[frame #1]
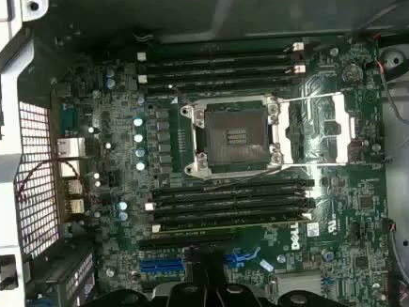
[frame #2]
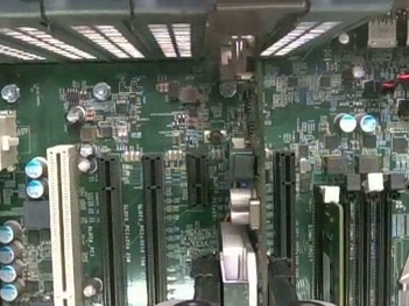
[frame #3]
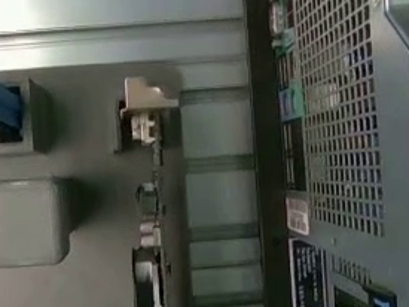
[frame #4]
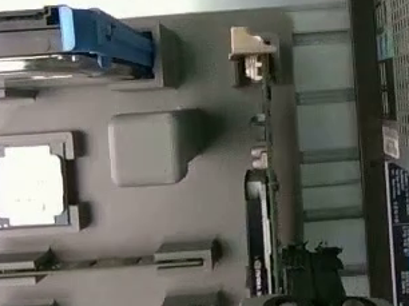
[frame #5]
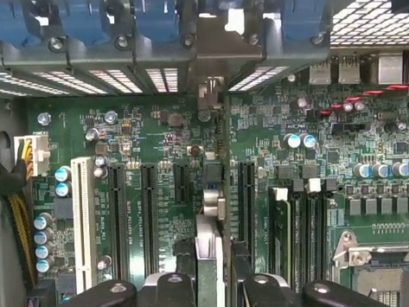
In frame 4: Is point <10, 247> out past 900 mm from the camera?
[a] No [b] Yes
a
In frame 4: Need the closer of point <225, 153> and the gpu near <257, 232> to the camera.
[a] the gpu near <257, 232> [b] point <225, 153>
a
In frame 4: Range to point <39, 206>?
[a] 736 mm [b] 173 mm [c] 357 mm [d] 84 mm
c
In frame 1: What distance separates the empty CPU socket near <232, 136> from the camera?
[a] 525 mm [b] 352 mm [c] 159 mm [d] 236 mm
b
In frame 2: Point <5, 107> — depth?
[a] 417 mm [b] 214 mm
b
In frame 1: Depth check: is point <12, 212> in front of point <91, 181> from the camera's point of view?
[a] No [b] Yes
b
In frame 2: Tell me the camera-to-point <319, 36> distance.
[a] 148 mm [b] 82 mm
a
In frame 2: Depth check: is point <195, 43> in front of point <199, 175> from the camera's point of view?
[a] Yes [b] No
a
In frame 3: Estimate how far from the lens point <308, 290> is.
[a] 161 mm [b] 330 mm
b
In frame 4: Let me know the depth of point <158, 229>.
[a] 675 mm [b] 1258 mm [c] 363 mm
c
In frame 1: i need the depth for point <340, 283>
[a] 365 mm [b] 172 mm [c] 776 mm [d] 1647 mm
a
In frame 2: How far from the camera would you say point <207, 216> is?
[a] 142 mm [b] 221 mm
b
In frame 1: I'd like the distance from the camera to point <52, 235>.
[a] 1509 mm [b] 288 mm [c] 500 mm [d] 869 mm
b
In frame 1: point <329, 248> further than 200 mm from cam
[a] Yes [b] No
a
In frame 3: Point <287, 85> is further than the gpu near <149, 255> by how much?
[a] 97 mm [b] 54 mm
b
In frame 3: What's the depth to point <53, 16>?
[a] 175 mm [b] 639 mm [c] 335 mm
c
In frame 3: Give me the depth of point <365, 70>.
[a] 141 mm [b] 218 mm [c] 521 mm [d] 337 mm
b
